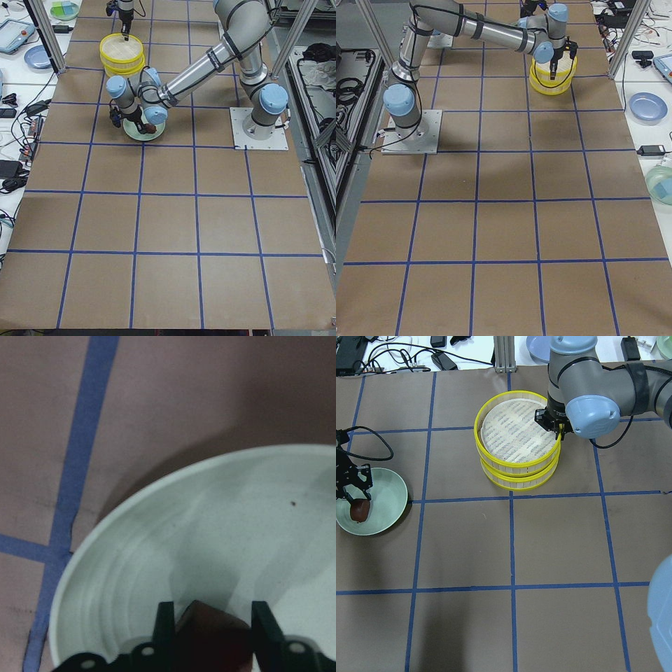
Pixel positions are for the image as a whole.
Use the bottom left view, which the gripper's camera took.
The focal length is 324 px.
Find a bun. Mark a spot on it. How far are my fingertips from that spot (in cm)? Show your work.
Where the fingertips would meet: at (212, 621), depth ≈ 16.0 cm
Bun: at (208, 636), depth ≈ 14.1 cm
Ahead = object depth - fingertip depth = 14.1 - 16.0 = -1.9 cm
Right of the fingertips ≈ -0.3 cm
Down from the fingertips ≈ 0.0 cm
Distance = √(ahead² + right² + down²) = √((-1.9)² + (-0.3)² + 0.0²) = 1.9 cm
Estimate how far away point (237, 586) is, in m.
0.161
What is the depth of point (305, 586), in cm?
16.1
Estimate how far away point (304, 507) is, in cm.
14.2
